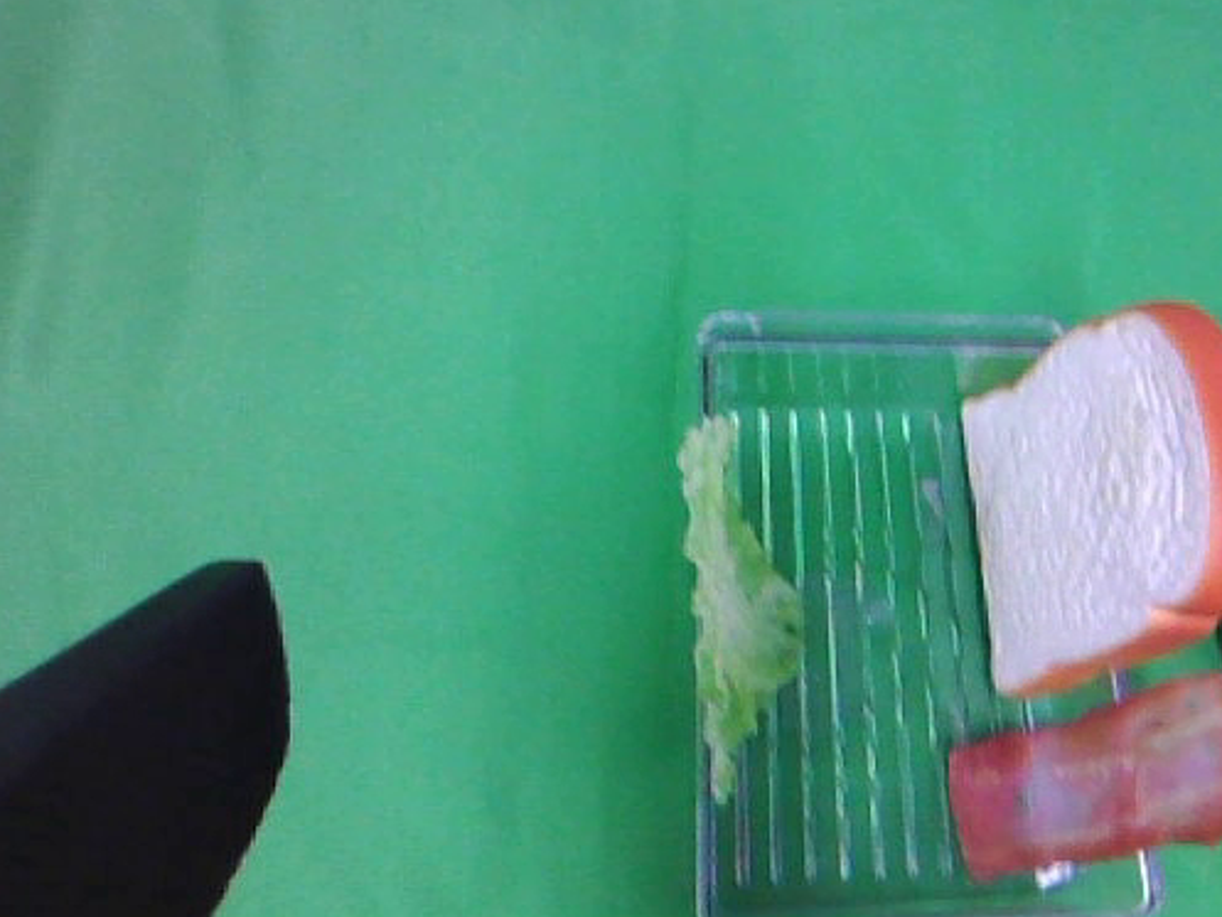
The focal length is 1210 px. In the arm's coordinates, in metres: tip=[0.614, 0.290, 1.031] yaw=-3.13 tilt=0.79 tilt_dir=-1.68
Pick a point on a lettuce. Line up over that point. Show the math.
Lettuce: pixel (746, 606)
Spot straight below the gripper: (633, 797)
Gap right in the picture ≈ 0.035 m
Gap up in the picture ≈ 0.062 m
Picture right, in the arm's axes = (cos(yaw), sin(yaw)) = (cos(-3.13), sin(-3.13)) = (-1.000, -0.012)
Picture up, in the arm's axes = (-sin(yaw), cos(yaw)) = (0.012, -1.000)
Move = gap right · picture right + gap up · picture up = 0.035 · (-1.000, -0.012) + 0.062 · (0.012, -1.000) = (-0.034, -0.062) m
New position = tip + move = (0.614, 0.290) + (-0.034, -0.062) = (0.580, 0.228) m
Distance to move = √((-0.034)² + (-0.062)²) = 0.071 m
Lined up to begin with (within 0.02 m)? 0.071 ≥ 0.02, so no
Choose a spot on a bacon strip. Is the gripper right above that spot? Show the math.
Bacon strip: pixel (1156, 768)
Spot straight below the gripper: (633, 797)
Gap right in the picture ≈ 0.148 m
Gap up in the picture ≈ 0.008 m
Picture right, in the arm's axes = (cos(yaw), sin(yaw)) = (cos(-3.13), sin(-3.13)) = (-1.000, -0.012)
Picture up, in the arm's axes = (-sin(yaw), cos(yaw)) = (0.012, -1.000)
Move = gap right · picture right + gap up · picture up = 0.148 · (-1.000, -0.012) + 0.008 · (0.012, -1.000) = (-0.148, -0.010) m
New position = tip + move = (0.614, 0.290) + (-0.148, -0.010) = (0.466, 0.280) m
Distance to move = √((-0.148)² + (-0.010)²) = 0.148 m
Lined up (within 0.02 m)? 0.148 ≥ 0.02, so no
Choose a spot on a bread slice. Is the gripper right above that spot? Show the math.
Bread slice: pixel (1117, 465)
Spot straight below the gripper: (633, 797)
Gap right in the picture ≈ 0.132 m
Gap up in the picture ≈ 0.088 m
Picture right, in the arm's axes = (cos(yaw), sin(yaw)) = (cos(-3.13), sin(-3.13)) = (-1.000, -0.012)
Picture up, in the arm's axes = (-sin(yaw), cos(yaw)) = (0.012, -1.000)
Move = gap right · picture right + gap up · picture up = 0.132 · (-1.000, -0.012) + 0.088 · (0.012, -1.000) = (-0.131, -0.090) m
New position = tip + move = (0.614, 0.290) + (-0.131, -0.090) = (0.483, 0.200) m
Distance to move = √((-0.131)² + (-0.090)²) = 0.159 m
Lined up (within 0.02 m)? 0.159 ≥ 0.02, so no
